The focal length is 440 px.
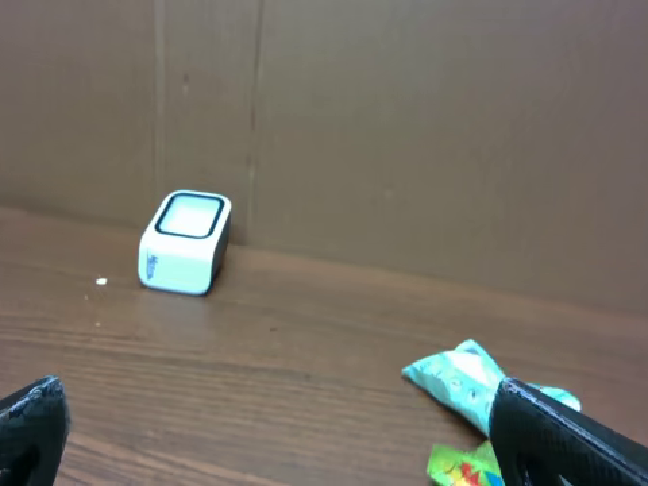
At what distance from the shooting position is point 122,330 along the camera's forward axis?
42.8 centimetres

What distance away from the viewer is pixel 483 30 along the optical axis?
0.53 metres

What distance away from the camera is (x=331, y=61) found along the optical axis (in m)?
0.56

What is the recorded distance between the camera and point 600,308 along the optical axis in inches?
24.69

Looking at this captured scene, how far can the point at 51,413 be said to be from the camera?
84mm

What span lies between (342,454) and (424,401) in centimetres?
10.4

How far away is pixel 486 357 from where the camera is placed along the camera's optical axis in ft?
1.36

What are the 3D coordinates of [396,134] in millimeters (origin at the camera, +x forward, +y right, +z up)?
(587, 93, 143)

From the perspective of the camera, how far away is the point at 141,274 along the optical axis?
19.85 inches

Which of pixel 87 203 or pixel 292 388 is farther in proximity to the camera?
pixel 87 203

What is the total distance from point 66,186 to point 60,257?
0.588 ft

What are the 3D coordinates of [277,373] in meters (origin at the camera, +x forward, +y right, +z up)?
(0.405, -0.044, -0.121)

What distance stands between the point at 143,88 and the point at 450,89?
417mm

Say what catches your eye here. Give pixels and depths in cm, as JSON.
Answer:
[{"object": "brown cardboard wall", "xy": [390, 122], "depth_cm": 58.3}, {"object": "teal packet", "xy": [463, 381], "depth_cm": 37.7}]

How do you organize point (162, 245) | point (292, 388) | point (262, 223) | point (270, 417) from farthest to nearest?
point (262, 223) → point (162, 245) → point (292, 388) → point (270, 417)

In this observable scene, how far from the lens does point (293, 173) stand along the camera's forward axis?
62.2 centimetres

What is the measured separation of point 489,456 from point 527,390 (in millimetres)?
272

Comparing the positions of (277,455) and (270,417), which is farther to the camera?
(270,417)
